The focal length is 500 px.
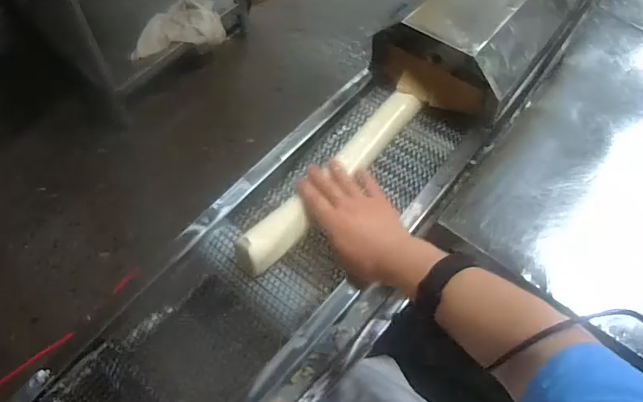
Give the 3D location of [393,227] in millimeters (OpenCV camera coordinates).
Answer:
(80, 30, 547)

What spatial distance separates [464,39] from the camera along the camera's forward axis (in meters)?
0.61

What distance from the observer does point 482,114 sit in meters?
0.66

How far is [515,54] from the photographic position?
63.7 centimetres

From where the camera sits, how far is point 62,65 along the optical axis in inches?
68.59

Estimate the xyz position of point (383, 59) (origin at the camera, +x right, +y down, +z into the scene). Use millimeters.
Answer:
(93, -211, 720)

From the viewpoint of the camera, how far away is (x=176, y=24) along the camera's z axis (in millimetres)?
1716

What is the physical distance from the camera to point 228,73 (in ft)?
5.95

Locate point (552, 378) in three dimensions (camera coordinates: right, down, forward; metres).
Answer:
(0.152, 0.123, 0.294)

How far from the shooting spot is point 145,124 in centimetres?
172.4

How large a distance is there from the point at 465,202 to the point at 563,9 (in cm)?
39.3

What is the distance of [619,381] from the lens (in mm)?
258

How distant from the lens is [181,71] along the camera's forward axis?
1732mm
